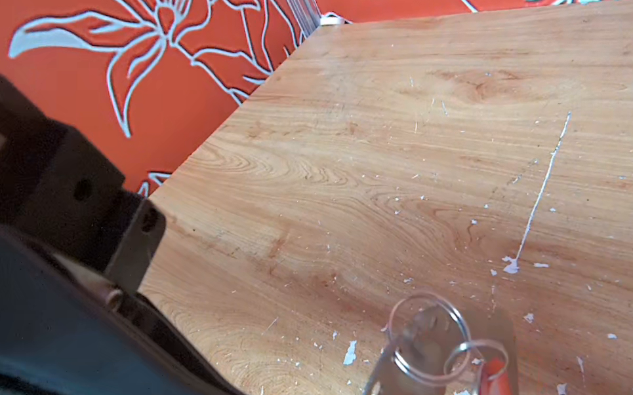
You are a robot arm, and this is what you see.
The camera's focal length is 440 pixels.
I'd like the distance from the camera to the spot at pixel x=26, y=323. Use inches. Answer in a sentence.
The camera is separated from the spot at pixel x=26, y=323 by 3 in.
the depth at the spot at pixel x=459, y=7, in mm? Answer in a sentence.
Seen from the camera, the spot at pixel x=459, y=7 lies at a depth of 678 mm.
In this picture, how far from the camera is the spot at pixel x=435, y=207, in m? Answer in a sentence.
The z-distance from the camera to the spot at pixel x=435, y=207 is 0.41 m.
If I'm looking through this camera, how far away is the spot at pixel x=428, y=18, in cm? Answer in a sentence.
The spot at pixel x=428, y=18 appears at a camera distance of 69 cm.
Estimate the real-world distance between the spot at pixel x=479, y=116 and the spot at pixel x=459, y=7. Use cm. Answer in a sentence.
The distance separating the spot at pixel x=479, y=116 and the spot at pixel x=459, y=7 is roughly 28 cm.
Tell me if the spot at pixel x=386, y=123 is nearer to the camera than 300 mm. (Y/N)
N
